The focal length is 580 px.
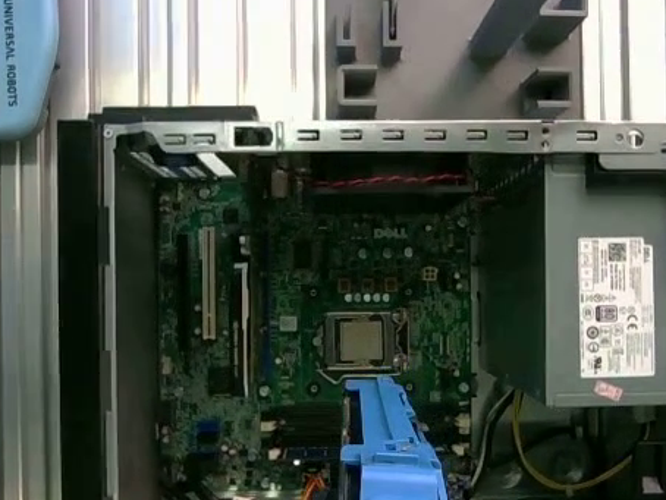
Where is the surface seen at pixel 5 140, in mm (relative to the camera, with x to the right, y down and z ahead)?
(-245, -82, 446)

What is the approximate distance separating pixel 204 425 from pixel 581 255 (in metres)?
0.297

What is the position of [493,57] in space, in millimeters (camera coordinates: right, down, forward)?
(131, -156, 476)

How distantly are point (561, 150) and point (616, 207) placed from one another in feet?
0.157

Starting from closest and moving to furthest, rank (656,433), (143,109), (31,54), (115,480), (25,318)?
(115,480), (143,109), (656,433), (31,54), (25,318)

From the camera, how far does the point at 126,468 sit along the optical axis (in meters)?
0.328

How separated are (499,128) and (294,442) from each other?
10.78 inches

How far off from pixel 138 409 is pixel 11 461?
0.179 meters

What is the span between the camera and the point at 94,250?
0.302 metres

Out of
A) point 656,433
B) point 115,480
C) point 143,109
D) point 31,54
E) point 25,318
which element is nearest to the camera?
point 115,480

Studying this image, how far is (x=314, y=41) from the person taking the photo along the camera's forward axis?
48.3 cm

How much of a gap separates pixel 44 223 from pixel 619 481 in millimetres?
486

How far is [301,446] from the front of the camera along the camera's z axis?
0.435 m

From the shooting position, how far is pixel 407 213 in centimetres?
44.3

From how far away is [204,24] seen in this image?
19.04 inches

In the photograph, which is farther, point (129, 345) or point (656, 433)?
point (656, 433)

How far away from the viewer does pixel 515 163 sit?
14.24 inches

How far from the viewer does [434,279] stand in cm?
44.4

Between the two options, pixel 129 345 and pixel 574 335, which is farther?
pixel 129 345

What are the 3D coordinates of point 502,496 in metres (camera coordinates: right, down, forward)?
(0.135, 0.196, 0.443)

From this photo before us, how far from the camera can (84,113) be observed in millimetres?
478

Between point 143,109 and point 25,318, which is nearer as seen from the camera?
point 143,109

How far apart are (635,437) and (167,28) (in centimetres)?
47.5
